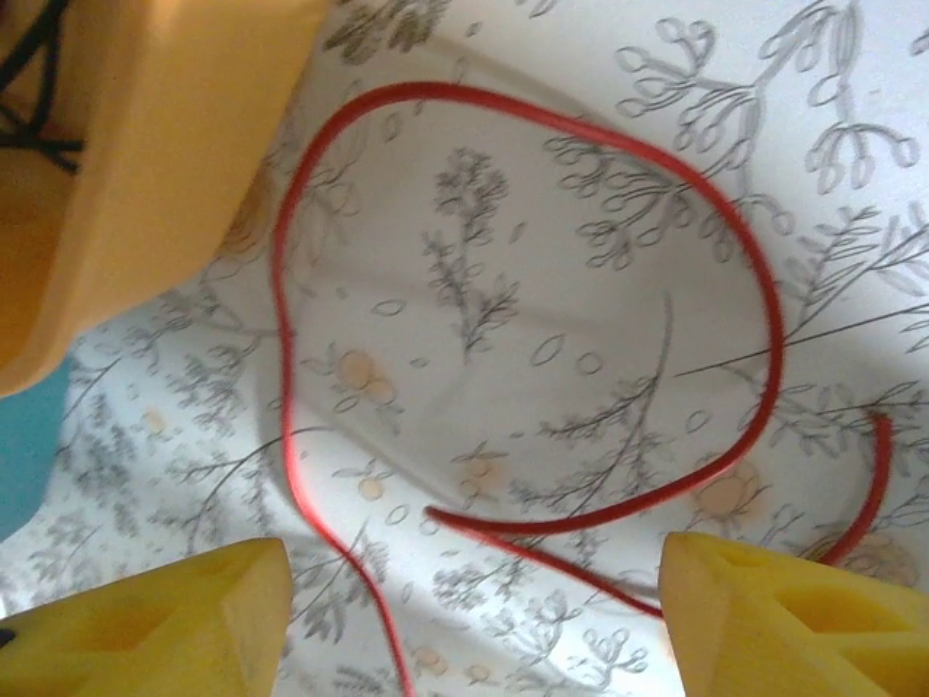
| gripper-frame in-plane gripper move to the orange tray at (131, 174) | Left 5.8 cm; up 5.8 cm |
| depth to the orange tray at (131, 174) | 9.5 cm |
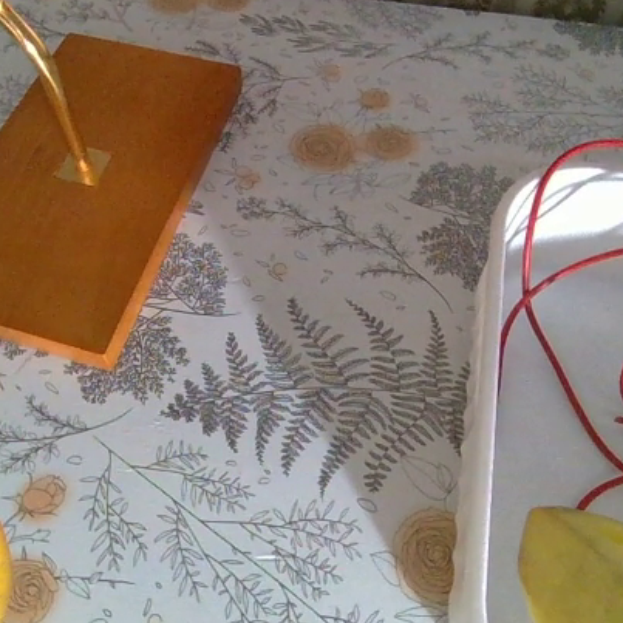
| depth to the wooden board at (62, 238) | 31.3 cm |
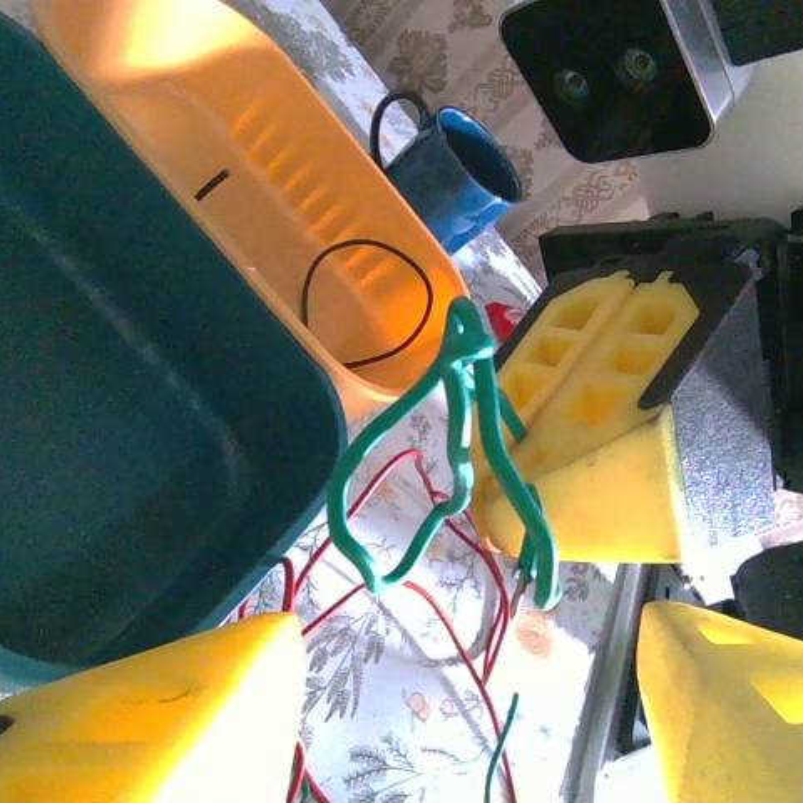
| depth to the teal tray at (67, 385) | 26.1 cm |
